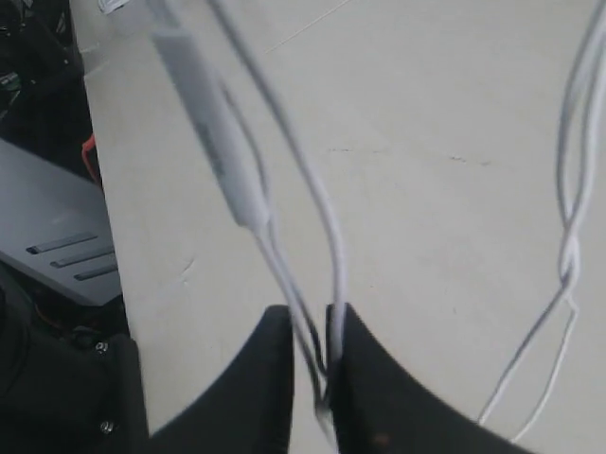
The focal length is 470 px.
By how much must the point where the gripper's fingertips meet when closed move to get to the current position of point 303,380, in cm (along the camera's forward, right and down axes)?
(23.4, 0.0, 9.7)

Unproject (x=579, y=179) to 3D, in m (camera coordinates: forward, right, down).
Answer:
(0.369, 0.218, -0.023)

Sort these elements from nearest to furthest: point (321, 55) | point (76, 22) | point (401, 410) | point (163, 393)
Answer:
1. point (401, 410)
2. point (163, 393)
3. point (321, 55)
4. point (76, 22)

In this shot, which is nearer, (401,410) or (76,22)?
(401,410)

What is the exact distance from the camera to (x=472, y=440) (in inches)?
2.44

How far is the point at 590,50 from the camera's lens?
0.448m

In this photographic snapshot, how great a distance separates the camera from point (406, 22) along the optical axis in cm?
59.8

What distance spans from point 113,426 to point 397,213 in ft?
0.941

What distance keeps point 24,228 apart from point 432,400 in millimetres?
1304

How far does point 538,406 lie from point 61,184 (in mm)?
1183

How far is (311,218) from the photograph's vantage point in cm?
45.3

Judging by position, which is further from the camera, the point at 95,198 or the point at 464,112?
the point at 95,198

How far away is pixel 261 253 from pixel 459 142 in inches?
8.47

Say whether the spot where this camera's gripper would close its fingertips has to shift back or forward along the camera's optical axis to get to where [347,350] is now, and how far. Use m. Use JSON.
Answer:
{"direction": "back", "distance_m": 0.029}

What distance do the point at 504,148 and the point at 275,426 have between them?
1.315 feet

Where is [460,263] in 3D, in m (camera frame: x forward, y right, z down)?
(0.365, 0.124, 0.043)

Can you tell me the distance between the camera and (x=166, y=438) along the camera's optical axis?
65mm

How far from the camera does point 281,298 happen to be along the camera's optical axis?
0.410 meters

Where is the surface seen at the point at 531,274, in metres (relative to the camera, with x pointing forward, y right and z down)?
(0.339, 0.166, 0.048)

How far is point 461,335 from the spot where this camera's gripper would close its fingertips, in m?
0.245

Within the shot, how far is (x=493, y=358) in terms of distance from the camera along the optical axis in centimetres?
31.4

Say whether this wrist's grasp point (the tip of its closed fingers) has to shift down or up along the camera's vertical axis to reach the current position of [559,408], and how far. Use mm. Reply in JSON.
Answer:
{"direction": "down", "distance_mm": 86}

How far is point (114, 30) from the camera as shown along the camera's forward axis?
982 mm

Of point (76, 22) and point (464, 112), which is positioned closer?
point (464, 112)

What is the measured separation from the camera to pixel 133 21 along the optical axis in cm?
91.9

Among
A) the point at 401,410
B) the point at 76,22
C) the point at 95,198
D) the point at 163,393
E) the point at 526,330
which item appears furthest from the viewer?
the point at 95,198

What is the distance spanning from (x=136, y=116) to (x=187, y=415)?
707 millimetres
